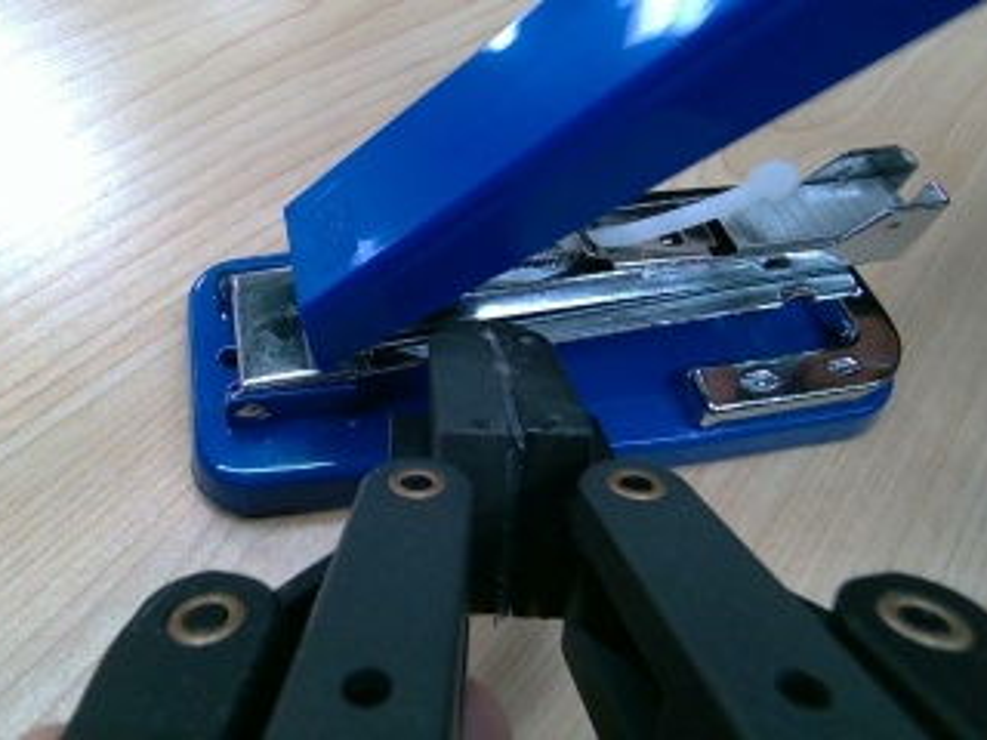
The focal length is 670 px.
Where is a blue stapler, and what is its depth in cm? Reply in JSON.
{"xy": [485, 217], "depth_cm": 8.2}
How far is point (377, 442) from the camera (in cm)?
11.0
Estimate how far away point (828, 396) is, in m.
0.118
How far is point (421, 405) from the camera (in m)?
0.109
